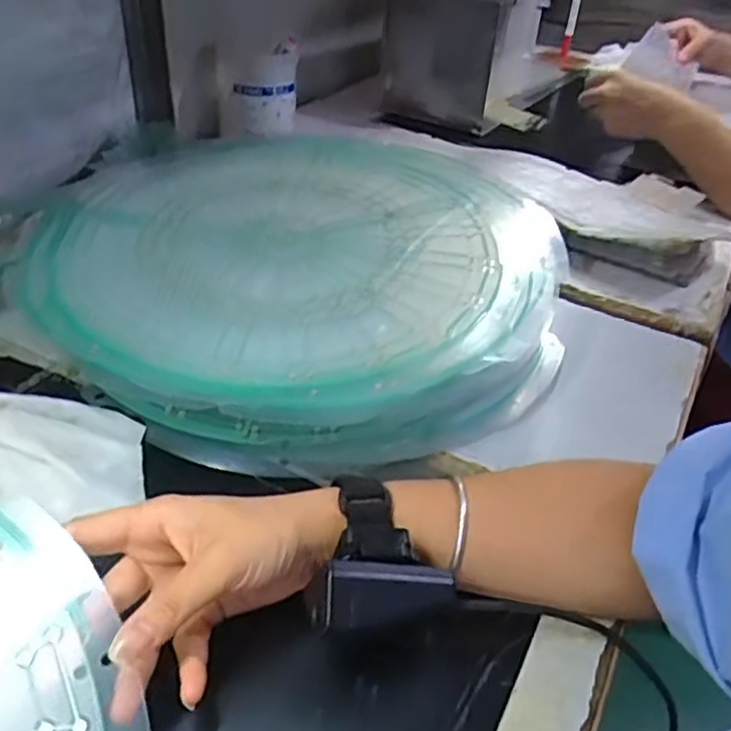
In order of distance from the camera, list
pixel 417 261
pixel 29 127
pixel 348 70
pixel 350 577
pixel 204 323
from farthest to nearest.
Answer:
pixel 348 70 → pixel 29 127 → pixel 417 261 → pixel 204 323 → pixel 350 577

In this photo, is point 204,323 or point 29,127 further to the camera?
point 29,127

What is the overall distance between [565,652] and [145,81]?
0.694 metres

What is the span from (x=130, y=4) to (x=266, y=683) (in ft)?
2.199

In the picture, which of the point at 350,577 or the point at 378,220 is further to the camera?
the point at 378,220

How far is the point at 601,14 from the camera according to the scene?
4.248ft

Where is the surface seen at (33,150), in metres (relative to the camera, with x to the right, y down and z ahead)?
(-0.329, -0.213, 0.686)

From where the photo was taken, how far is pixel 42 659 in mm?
303

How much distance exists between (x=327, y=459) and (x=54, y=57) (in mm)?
497

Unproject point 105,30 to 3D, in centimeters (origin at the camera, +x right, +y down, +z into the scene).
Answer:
(-26.6, -34.2, 70.7)

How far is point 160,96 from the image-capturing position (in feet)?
2.531

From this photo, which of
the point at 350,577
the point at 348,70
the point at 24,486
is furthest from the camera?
the point at 348,70

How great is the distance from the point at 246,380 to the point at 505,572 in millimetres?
191

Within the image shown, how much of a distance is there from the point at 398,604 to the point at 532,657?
0.295 feet

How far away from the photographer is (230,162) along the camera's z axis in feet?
2.130

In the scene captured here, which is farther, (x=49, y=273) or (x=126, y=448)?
(x=49, y=273)

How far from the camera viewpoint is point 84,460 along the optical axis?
0.437 meters

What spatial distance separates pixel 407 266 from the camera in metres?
0.531

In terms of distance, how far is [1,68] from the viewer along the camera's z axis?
626mm

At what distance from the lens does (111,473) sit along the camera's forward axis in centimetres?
43.6

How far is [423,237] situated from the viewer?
0.554m

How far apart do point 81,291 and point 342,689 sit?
31.9 cm

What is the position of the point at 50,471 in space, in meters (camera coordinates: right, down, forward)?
(-0.194, 0.065, 0.427)
